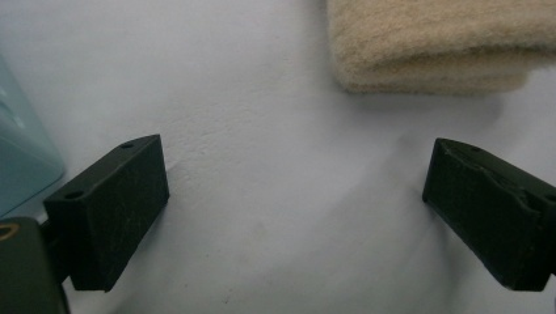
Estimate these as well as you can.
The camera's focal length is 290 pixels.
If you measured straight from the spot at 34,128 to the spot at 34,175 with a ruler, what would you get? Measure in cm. 1.8 centimetres or so.
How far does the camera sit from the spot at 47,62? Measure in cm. I'd estimate 12.0 centimetres.
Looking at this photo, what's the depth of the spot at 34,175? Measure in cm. Depth: 9.0 centimetres.
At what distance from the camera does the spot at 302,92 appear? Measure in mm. That's 119 millimetres.
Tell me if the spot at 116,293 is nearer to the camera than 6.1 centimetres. Nope.
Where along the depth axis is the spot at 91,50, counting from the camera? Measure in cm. It's about 12.4 centimetres away.
